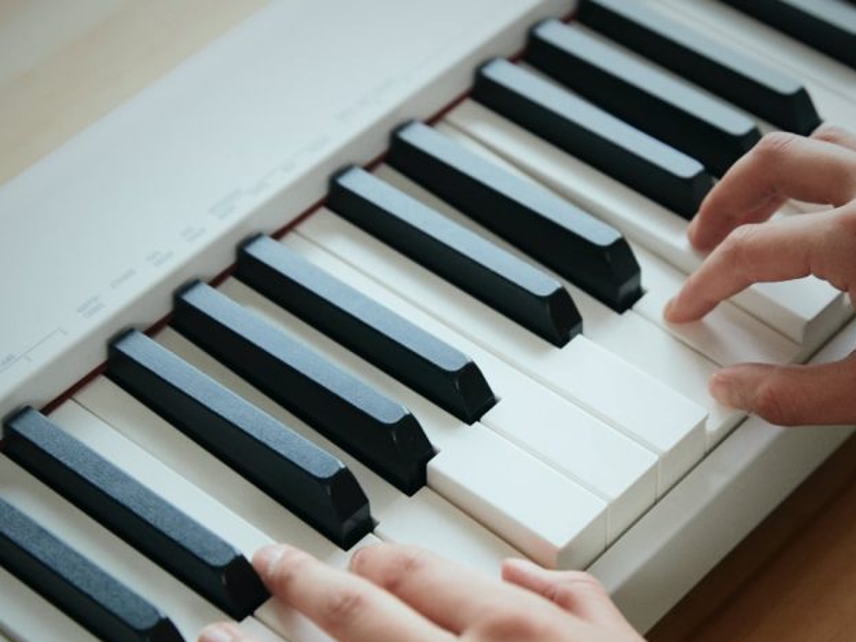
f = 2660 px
### From where this photo was taken, how far away is the white key located at (650, 224)?
0.867 metres

### What is the distance between the camera and the black key located at (61, 575)?
0.756 metres

### Is the separation between the spot at pixel (355, 370) and the camera under 0.57 metres? Yes or no?
No

